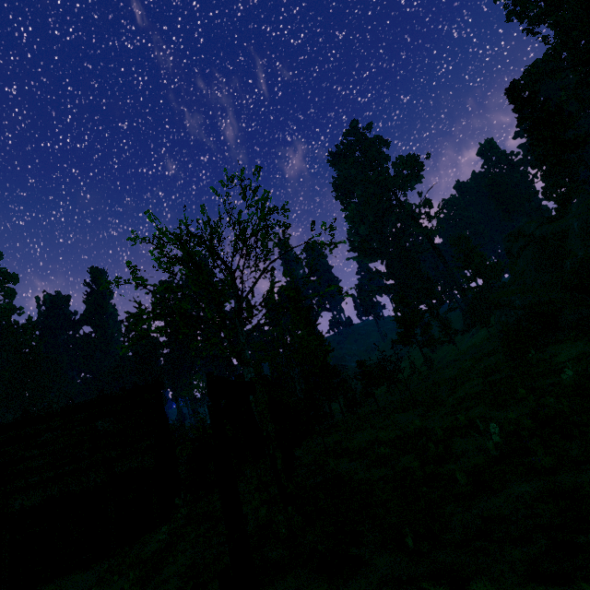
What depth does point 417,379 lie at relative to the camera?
54.4 meters

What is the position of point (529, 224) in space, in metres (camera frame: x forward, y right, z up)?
(34.91, 27.76, 8.34)

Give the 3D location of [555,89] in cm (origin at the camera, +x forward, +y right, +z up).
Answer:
(7669, 6770, 5332)

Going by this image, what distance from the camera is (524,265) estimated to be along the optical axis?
31016mm

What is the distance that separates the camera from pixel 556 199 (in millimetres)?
42062

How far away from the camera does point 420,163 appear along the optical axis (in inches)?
2574

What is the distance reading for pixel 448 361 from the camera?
124 feet

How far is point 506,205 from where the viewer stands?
234ft

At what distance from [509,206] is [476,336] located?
1679 inches

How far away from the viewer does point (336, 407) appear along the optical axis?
66.1 metres

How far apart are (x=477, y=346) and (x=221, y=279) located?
33299mm

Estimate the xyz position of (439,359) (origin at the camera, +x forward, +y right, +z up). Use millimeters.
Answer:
(58469, 28595, -12699)

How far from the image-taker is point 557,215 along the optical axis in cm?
3259

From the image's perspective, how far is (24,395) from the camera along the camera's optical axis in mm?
56406
